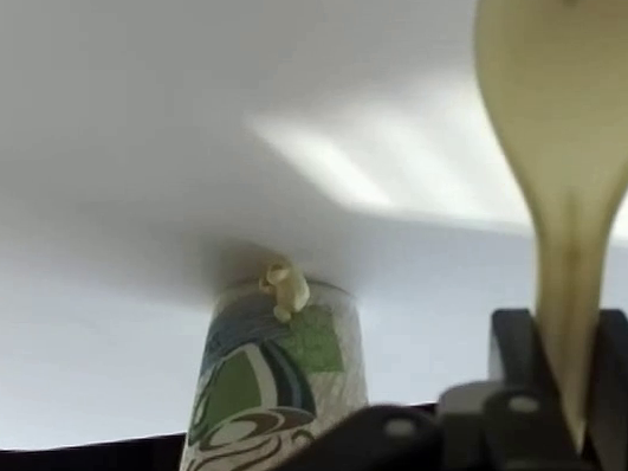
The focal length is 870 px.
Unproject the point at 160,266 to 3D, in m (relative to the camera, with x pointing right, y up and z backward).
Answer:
(-0.055, -0.012, -0.322)

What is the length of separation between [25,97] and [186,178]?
0.051 meters

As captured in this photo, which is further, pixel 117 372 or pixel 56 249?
pixel 117 372

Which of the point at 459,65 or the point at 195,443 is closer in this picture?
the point at 459,65

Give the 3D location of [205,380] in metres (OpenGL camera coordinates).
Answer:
(-0.040, -0.054, -0.324)

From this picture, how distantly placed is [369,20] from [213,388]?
0.169 m

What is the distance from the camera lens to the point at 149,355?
41.9 cm

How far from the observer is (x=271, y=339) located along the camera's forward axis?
315 mm

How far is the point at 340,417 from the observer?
1.009 feet

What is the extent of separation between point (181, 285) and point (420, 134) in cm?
14.1

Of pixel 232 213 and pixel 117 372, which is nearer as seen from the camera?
pixel 232 213

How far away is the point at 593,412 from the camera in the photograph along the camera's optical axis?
152 mm

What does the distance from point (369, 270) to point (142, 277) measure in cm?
8.6

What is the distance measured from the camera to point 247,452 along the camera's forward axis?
295 mm

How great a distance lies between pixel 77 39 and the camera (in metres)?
0.203

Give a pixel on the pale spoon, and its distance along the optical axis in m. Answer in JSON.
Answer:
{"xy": [581, 127], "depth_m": 0.141}

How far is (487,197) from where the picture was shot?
0.261 meters

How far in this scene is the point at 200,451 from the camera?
1.004ft
